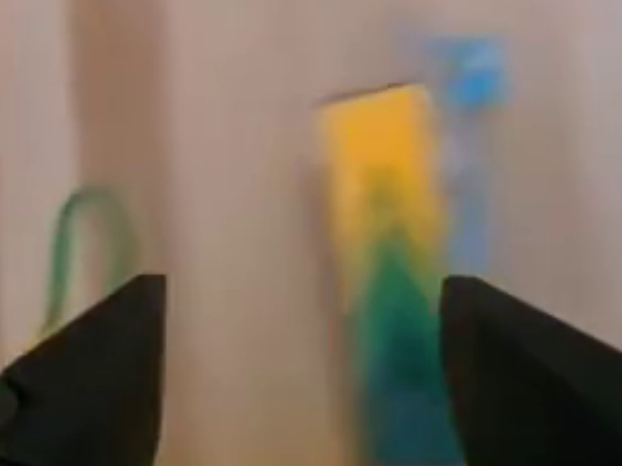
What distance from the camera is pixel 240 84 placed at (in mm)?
295

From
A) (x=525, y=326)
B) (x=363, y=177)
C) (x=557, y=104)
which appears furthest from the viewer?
(x=557, y=104)

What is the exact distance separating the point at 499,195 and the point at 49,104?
0.563 feet

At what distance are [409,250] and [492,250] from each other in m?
0.08

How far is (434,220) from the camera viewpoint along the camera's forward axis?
20.9cm

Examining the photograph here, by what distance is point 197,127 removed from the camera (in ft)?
0.98

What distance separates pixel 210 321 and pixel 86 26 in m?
0.12

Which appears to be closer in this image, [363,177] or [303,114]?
[363,177]

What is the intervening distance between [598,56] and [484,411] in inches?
8.22

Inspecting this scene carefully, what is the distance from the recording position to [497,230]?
0.28m

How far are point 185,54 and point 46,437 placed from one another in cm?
25.1

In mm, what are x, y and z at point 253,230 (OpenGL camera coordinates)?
(-21, 1, -295)

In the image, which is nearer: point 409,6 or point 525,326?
point 525,326

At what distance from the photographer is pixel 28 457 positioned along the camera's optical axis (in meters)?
0.06

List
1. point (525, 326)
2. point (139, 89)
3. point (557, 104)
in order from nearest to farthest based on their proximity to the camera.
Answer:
point (525, 326)
point (557, 104)
point (139, 89)

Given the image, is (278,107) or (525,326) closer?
(525,326)

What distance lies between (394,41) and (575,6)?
0.196 ft

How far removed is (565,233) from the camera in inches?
10.87

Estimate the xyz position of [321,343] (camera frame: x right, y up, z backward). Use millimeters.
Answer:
(3, -38, -291)

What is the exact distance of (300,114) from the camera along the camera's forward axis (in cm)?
29.1

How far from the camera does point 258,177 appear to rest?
0.29m

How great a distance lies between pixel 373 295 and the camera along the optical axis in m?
0.21

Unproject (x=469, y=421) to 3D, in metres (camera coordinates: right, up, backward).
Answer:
(0.018, -0.022, -0.099)
